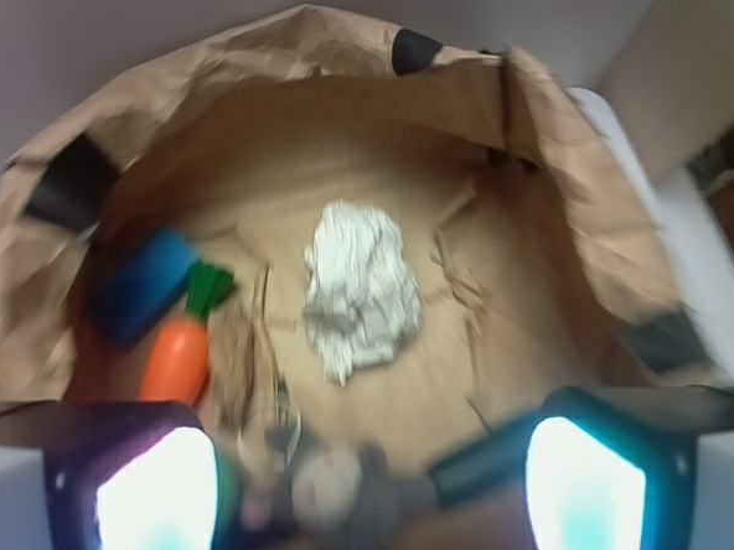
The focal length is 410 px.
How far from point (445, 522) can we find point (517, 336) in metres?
0.101

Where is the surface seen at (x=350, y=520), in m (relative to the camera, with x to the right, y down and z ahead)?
(-0.006, 0.097, 0.156)

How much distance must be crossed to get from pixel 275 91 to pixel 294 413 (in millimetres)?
154

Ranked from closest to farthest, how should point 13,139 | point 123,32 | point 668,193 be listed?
1. point 123,32
2. point 13,139
3. point 668,193

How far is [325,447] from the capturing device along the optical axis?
0.561 ft

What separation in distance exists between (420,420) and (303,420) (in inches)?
2.36

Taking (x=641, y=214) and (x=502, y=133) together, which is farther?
(x=502, y=133)

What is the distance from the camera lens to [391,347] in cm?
20.2

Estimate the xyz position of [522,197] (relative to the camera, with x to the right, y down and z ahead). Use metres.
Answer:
(0.088, -0.044, 0.233)

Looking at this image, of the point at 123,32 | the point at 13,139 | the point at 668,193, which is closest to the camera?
the point at 123,32

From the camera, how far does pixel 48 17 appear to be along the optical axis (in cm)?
13.7

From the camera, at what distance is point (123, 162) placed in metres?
0.156

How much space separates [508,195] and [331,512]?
0.189 m

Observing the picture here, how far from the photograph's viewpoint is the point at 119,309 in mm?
202

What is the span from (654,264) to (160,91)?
0.615 ft

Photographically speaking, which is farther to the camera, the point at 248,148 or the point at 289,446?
the point at 248,148

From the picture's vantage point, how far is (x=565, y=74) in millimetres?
248

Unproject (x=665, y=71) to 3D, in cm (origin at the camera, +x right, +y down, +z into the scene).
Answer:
(16.1, -11.0, 21.0)

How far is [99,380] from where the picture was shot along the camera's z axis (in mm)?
193

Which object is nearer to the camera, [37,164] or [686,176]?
[37,164]

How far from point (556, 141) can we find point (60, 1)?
18.4 cm

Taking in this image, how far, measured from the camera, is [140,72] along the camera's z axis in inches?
6.04

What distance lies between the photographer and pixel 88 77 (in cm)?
16.6
